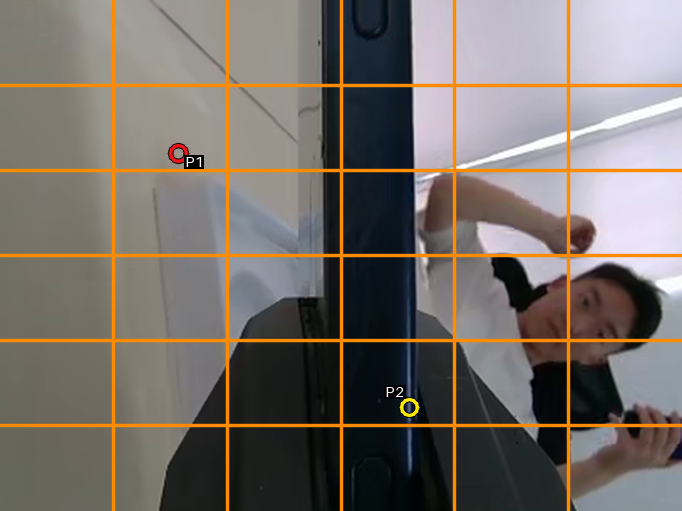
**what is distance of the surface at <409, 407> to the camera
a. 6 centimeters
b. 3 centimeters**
a. 6 centimeters

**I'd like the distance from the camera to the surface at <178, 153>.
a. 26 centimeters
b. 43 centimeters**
a. 26 centimeters

